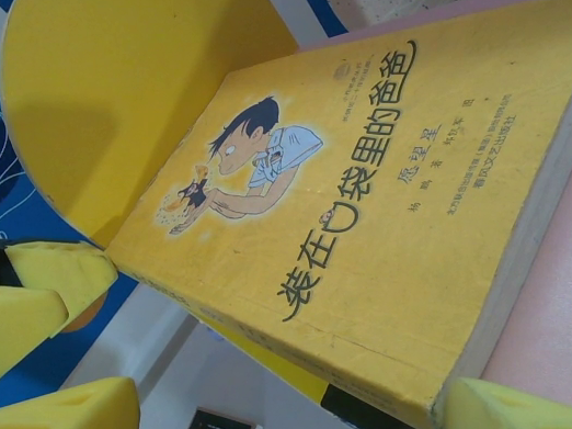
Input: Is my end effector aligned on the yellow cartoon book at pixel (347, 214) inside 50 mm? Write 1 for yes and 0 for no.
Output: 1
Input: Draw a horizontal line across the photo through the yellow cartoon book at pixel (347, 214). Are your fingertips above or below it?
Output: below
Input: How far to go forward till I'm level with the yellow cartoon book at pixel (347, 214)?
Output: 0.064 m
